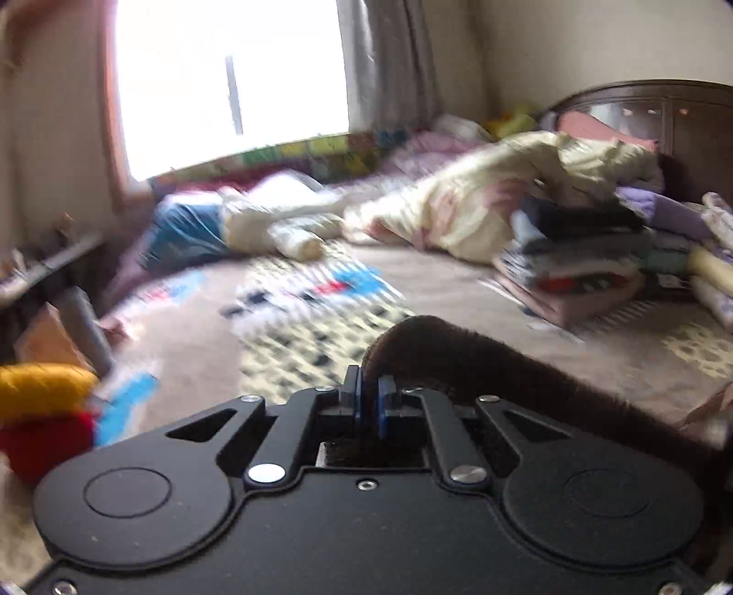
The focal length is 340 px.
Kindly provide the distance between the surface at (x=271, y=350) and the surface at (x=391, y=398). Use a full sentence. The 3D distance between the surface at (x=271, y=350) and the surface at (x=391, y=398) comes to 18.2 in.
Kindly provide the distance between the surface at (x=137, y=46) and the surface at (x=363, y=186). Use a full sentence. The 3D distance between the surface at (x=137, y=46) and the surface at (x=363, y=186) comes to 61.3 in.
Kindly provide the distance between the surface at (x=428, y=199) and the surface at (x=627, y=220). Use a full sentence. The 3D distance between the surface at (x=428, y=199) and the surface at (x=627, y=220) comes to 20.1 in.
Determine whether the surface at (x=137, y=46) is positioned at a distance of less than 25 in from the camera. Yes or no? No.
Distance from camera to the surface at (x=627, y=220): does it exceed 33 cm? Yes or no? Yes.
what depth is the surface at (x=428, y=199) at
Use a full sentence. Measured from the camera, the surface at (x=428, y=199) is 33.5 in away.
